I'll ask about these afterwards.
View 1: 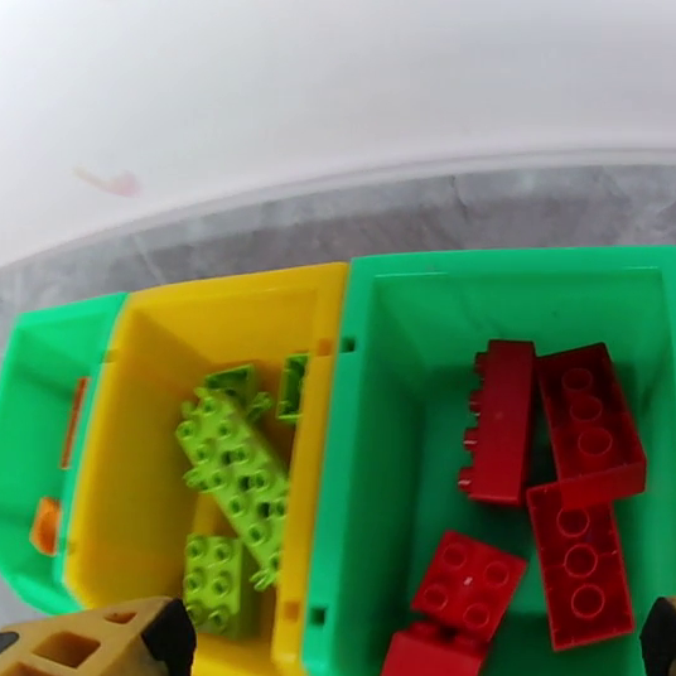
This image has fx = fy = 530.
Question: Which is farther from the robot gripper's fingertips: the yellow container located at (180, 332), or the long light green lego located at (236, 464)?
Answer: The yellow container

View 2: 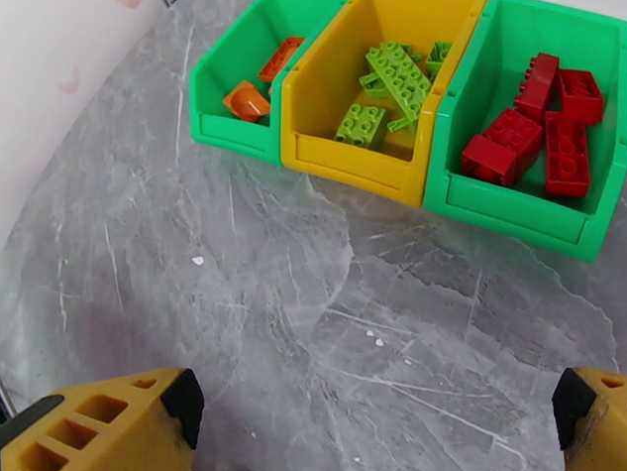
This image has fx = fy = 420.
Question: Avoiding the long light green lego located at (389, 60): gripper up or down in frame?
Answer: Down

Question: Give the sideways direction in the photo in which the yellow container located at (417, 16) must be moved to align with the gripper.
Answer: Left

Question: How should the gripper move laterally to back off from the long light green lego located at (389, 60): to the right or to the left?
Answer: Left

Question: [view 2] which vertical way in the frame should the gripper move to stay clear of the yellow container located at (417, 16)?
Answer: Down

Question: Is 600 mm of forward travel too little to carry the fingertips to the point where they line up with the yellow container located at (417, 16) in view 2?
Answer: No

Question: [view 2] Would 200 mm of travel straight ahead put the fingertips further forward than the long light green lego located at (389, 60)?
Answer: No

